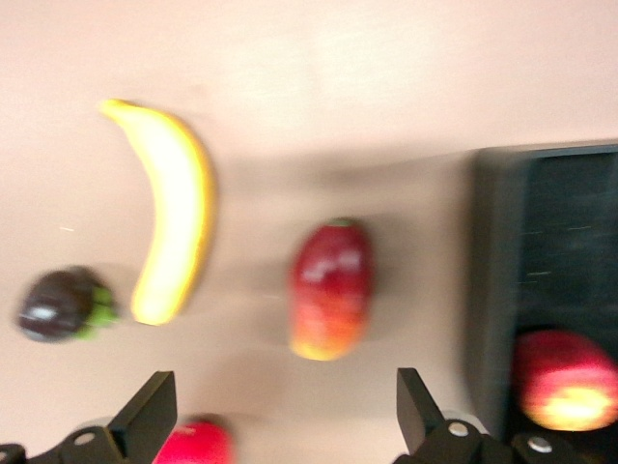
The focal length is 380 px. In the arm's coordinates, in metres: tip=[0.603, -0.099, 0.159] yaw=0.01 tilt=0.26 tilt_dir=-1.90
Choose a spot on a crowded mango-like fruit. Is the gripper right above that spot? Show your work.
Crowded mango-like fruit: pixel (330, 288)
Where the gripper would land: (310, 271)
Error right in the picture ≈ 0.015 m
Error up in the picture ≈ -0.012 m
Picture right, in the arm's axes = (cos(yaw), sin(yaw)) = (cos(0.01), sin(0.01)) = (1.000, 0.010)
Picture up, in the arm's axes = (-sin(yaw), cos(yaw)) = (-0.010, 1.000)
Move = error right · picture right + error up · picture up = 0.015 · (1.000, 0.010) + (-0.012) · (-0.010, 1.000) = (0.015, -0.012) m
Goal = tip + move = (0.603, -0.099) + (0.015, -0.012) = (0.618, -0.111) m
Distance to move = √(0.015² + (-0.012)²) = 0.019 m
Lined up (within 0.02 m)? 0.019 < 0.02, so yes
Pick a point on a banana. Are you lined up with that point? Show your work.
Banana: pixel (175, 207)
Where the gripper would land: (310, 271)
Error right in the picture ≈ -0.105 m
Error up in the picture ≈ 0.042 m
Picture right, in the arm's axes = (cos(yaw), sin(yaw)) = (cos(0.01), sin(0.01)) = (1.000, 0.010)
Picture up, in the arm's axes = (-sin(yaw), cos(yaw)) = (-0.010, 1.000)
Move = error right · picture right + error up · picture up = -0.105 · (1.000, 0.010) + 0.042 · (-0.010, 1.000) = (-0.105, 0.041) m
Goal = tip + move = (0.603, -0.099) + (-0.105, 0.041) = (0.498, -0.058) m
Distance to move = √((-0.105)² + 0.041²) = 0.113 m
Lined up (within 0.02 m)? 0.113 ≥ 0.02, so no
